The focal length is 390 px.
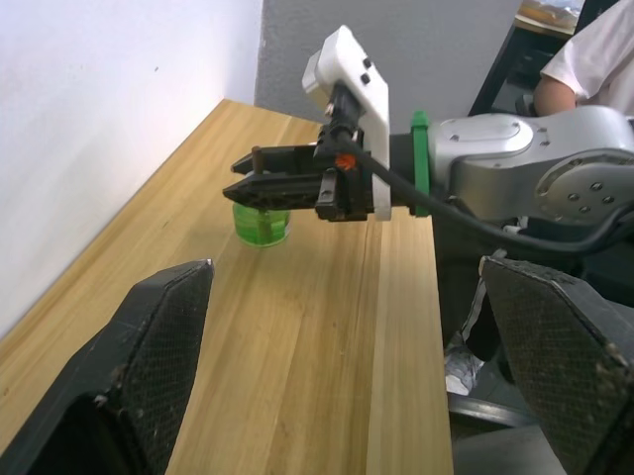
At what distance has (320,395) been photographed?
0.251 metres

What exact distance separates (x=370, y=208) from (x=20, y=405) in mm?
232

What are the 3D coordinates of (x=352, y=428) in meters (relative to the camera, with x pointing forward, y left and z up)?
(0.240, -0.024, -0.120)

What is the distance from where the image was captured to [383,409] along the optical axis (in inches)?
9.88

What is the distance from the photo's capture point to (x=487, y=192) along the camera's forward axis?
0.227 m

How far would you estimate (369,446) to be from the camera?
234mm

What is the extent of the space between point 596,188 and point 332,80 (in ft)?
0.516

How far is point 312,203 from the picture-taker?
0.258 m

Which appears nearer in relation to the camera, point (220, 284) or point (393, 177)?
point (393, 177)

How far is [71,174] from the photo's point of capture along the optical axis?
0.872 feet

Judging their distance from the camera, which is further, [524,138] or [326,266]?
[326,266]

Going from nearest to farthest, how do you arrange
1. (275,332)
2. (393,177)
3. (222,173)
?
(393,177)
(275,332)
(222,173)

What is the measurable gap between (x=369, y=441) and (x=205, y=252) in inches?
7.15

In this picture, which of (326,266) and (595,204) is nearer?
(595,204)

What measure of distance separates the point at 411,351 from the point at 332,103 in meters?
0.186

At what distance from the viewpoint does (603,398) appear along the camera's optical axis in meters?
0.062

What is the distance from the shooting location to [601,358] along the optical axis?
0.202ft

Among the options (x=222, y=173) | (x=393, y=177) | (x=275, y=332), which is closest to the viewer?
(x=393, y=177)

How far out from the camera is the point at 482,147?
221mm

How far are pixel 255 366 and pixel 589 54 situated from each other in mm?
995

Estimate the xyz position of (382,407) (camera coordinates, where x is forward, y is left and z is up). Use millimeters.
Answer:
(252, -45, -111)

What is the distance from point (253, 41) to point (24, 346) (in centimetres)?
50.1

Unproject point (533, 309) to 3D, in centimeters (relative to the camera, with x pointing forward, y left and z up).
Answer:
(8.0, -4.6, -1.5)
